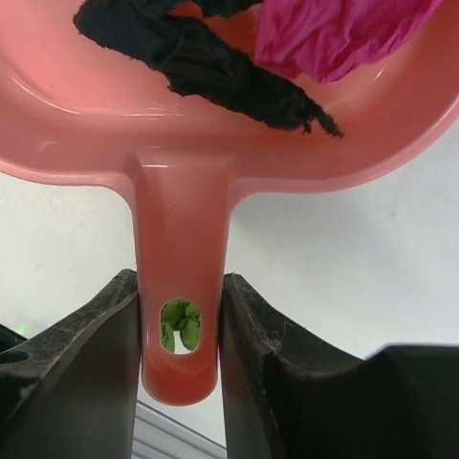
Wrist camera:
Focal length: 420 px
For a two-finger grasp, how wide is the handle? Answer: Approx. 2.4 centimetres
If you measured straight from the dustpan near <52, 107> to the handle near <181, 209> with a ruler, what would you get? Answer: Approx. 5.3 centimetres
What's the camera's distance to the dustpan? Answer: Approx. 12.6 centimetres
